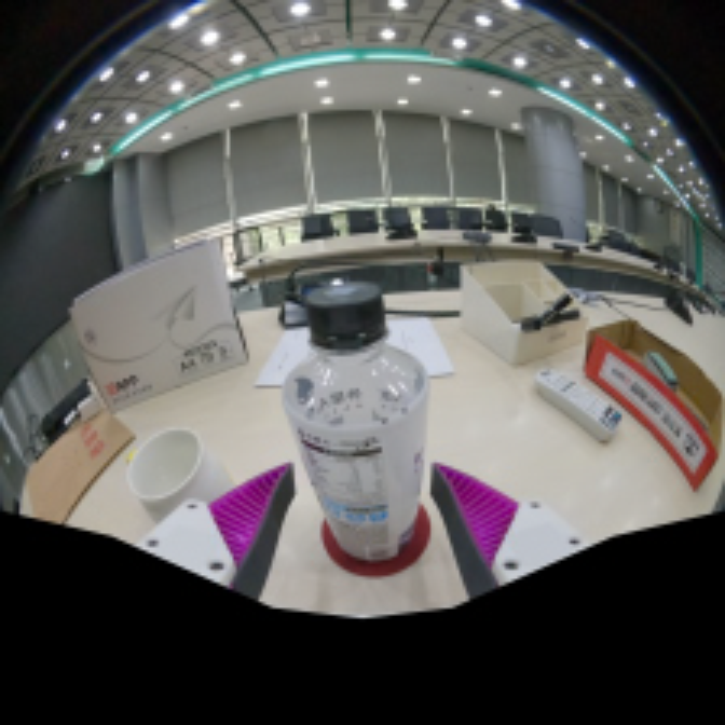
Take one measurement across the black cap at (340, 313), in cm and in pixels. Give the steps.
Real size ≈ 2.7 cm
Edges: (309, 313), (383, 313)
Size in pixels = 383 − 309 = 74 px
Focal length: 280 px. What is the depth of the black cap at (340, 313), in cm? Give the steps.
Distance from the camera = focal length × real size / size in pixels = 280 × 2.7 / 74 = 10.2 cm
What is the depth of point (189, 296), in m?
0.377
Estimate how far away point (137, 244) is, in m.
2.892
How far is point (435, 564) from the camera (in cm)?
17.0
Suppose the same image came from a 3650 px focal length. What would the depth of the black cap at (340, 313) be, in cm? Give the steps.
Distance from the camera = focal length × real size / size in pixels = 3650 × 2.7 / 74 = 133.2 cm
